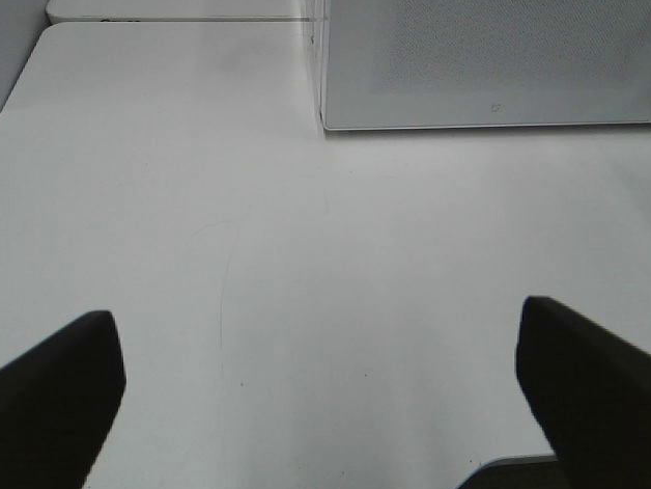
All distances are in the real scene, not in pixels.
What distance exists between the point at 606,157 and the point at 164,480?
0.46 metres

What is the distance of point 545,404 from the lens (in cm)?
11.3

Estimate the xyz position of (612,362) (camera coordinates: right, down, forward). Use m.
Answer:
(0.049, 0.020, 0.090)

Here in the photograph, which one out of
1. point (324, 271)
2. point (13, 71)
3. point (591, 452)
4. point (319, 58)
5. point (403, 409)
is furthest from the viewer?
point (13, 71)

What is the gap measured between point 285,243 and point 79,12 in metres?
0.47

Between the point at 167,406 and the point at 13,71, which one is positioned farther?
the point at 13,71

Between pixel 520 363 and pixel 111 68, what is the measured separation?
1.935 feet

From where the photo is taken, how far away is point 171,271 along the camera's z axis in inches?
16.09

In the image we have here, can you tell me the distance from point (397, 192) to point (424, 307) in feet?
0.38

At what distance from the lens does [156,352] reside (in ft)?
1.20

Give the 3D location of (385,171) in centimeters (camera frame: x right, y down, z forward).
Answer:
(5.5, -6.7, 47.2)

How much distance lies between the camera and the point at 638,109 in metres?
0.49

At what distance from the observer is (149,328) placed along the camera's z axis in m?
0.38

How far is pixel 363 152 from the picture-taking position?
0.49 metres

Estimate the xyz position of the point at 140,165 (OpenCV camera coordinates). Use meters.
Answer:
(-0.175, -0.075, 0.483)

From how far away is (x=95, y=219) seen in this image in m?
0.44

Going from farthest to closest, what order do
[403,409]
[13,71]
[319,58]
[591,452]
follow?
[13,71]
[319,58]
[403,409]
[591,452]

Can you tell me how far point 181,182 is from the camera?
1.539 feet

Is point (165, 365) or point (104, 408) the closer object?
point (104, 408)

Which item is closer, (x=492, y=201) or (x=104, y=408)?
(x=104, y=408)

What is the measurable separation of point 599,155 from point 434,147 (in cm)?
15.2

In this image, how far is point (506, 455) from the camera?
12.81 inches

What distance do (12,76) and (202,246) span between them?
0.34 m
